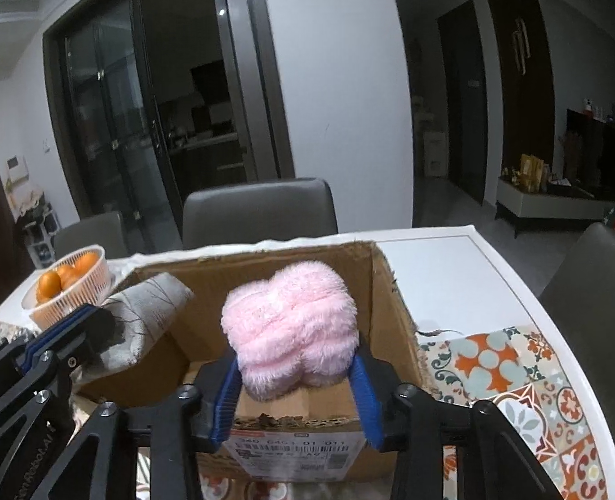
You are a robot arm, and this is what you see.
Input: Give the range difference of the surface at [430, 131] relative to the surface at [476, 236]. (in metres)
Output: The surface at [430, 131] is farther by 2.49 m.
Input: What's the straight distance from the surface at [476, 236] over to the surface at [462, 92]? (in metres)
Output: Around 2.76 m, point to point.
Input: Would you say the surface at [363, 325] lies more than 0.1 m from where the camera is? Write 1 for yes and 0 for no.
Output: 1
Input: From where this photo was taken, how far away is the surface at [462, 92]? (in metres)
Output: Close to 2.26 m.
Input: Which object, the surface at [250, 175] or the surface at [441, 182], has more distance to the camera?
Output: The surface at [441, 182] is further away.
Input: Estimate depth: the surface at [107, 135]. (in metres)
Output: The camera is 1.30 m from the surface at [107, 135].
